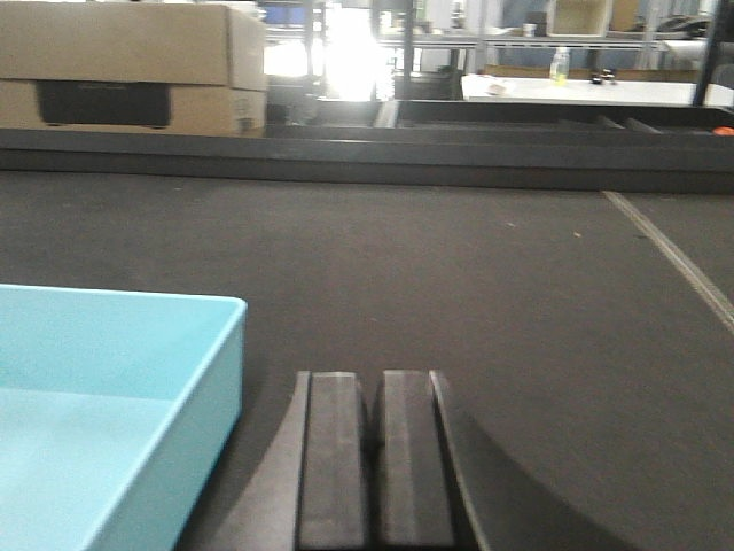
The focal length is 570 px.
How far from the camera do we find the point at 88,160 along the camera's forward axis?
1040 mm

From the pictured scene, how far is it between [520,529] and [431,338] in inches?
20.04

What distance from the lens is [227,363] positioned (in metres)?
0.413

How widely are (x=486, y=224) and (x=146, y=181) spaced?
601 millimetres

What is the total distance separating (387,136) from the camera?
1.206m

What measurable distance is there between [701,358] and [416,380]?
1.777ft

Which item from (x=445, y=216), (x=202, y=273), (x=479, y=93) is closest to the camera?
(x=202, y=273)

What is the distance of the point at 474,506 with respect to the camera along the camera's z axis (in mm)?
74

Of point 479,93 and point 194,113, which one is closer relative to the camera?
point 194,113

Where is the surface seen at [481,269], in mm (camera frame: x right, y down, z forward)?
(146, 13, 713)

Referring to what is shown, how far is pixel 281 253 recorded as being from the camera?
0.754m

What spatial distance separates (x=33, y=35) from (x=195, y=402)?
0.913 metres

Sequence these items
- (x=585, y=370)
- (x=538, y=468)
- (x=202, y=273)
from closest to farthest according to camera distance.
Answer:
(x=538, y=468) → (x=585, y=370) → (x=202, y=273)

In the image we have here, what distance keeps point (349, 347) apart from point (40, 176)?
0.777 metres

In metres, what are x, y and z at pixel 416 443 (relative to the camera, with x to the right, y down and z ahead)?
(0.008, 0.029, 0.091)

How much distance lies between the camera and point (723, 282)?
68.4cm

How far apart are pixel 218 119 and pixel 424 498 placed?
1.018 metres

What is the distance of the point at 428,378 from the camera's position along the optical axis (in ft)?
0.355

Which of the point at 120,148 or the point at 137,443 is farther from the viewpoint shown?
the point at 120,148

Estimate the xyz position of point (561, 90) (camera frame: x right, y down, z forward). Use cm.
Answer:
(73.5, -63.3, 213.0)

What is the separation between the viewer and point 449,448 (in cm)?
8.9

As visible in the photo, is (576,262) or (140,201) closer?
(576,262)

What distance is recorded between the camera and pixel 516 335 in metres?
0.579
